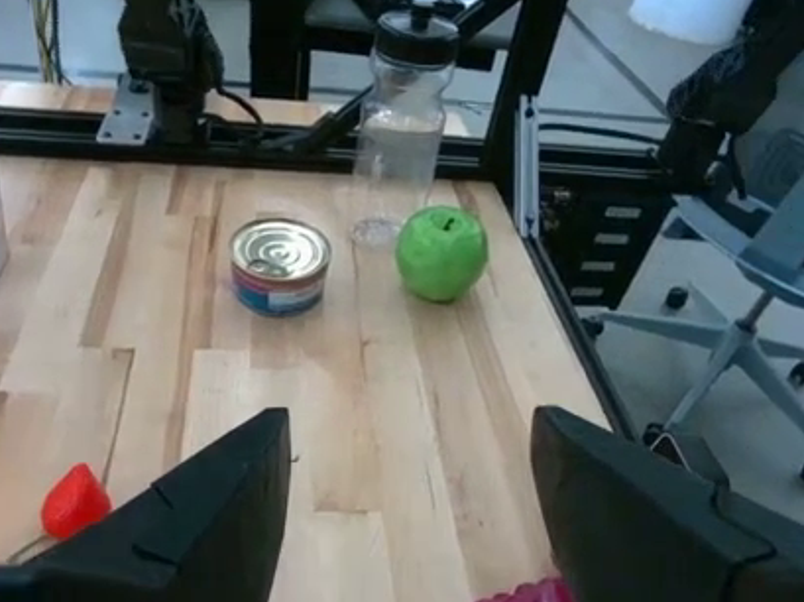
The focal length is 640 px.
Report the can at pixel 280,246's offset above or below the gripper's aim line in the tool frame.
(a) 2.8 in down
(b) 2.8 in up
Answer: a
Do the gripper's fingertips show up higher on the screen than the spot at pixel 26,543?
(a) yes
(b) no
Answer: a
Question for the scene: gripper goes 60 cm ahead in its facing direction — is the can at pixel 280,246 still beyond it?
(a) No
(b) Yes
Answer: a
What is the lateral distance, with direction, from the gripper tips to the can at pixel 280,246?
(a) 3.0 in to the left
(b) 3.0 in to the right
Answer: a
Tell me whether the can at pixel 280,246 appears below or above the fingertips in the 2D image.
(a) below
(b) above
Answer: b
